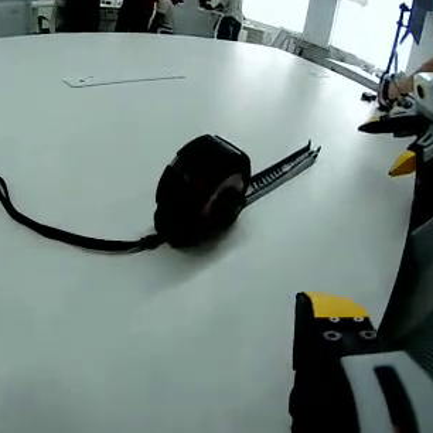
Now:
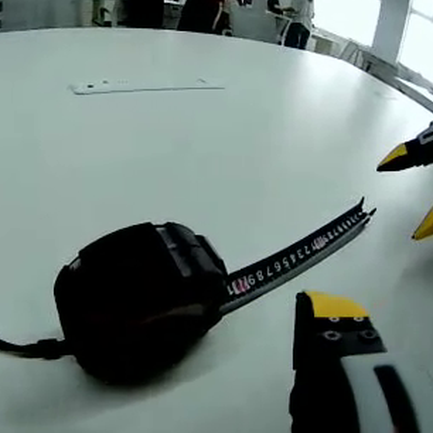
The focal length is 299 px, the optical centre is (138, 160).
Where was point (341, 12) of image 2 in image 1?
[271, 2]
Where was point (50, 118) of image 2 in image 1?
[62, 105]
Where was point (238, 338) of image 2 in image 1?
[257, 221]
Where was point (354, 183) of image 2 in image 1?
[301, 136]
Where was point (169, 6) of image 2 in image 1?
[104, 9]
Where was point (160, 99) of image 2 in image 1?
[141, 88]
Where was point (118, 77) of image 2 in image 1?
[98, 73]
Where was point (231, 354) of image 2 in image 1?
[257, 229]
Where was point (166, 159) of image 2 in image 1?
[165, 127]
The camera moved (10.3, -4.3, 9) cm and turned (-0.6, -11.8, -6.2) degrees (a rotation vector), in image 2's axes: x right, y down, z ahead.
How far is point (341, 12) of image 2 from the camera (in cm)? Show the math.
In image 1: (271, 2)
Lens distortion: too large to triangulate
Depth by eye ≈ 436.3 cm
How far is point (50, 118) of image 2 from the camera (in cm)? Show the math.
In image 1: (62, 105)
Lens distortion: small
Corrected for the turn = (62, 105) rotated by (0.6, 11.8, 6.2) degrees = (131, 99)
Shift in x = 131 - 50 = 81 px
Pixels from centre = 131 - 138 = -7 px
Depth = (focal length × move right - pixels from centre × move ahead) / shift = (299 × 10.3 - (-7) × 9) / 81 = (3079.7 - (-63)) / 81 = 3142.7 / 81 = 38.8 cm
